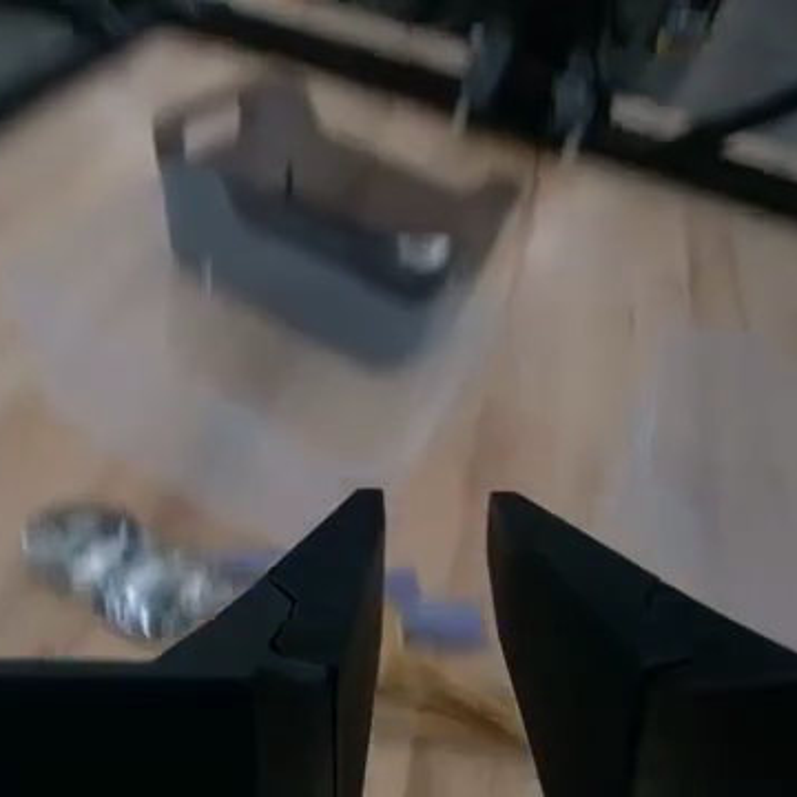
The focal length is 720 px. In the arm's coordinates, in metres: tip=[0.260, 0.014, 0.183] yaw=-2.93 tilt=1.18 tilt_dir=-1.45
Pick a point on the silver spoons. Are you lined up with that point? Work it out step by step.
Silver spoons: pixel (120, 576)
Going straight down, the gripper lands: below the picture
Gap right in the picture ≈ -0.079 m
Gap up in the picture ≈ 0.100 m
Picture right, in the arm's axes = (cos(yaw), sin(yaw)) = (cos(-2.93), sin(-2.93)) = (-0.978, -0.210)
Picture up, in the arm's axes = (-sin(yaw), cos(yaw)) = (0.210, -0.978)
Move = gap right × picture right + gap up × picture up = -0.079 × (-0.978, -0.210) + 0.100 × (0.210, -0.978) = (0.098, -0.081) m
New position = tip + move = (0.260, 0.014) + (0.098, -0.081) = (0.358, -0.067) m
Distance to move = √(0.098² + (-0.081)²) = 0.127 m
Lined up (within 0.02 m)? 0.127 ≥ 0.02, so no
